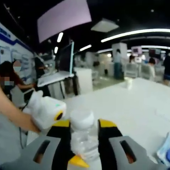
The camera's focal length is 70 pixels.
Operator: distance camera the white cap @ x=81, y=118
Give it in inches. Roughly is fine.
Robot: about 4 inches
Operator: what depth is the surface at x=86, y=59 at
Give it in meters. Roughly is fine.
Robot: about 4.67 meters
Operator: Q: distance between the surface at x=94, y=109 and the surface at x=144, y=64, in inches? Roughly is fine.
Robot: about 92 inches
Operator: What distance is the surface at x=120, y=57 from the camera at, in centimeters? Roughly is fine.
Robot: about 293 centimeters
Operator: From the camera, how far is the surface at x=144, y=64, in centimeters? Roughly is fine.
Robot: about 170 centimeters
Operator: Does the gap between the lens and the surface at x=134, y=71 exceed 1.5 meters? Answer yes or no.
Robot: yes
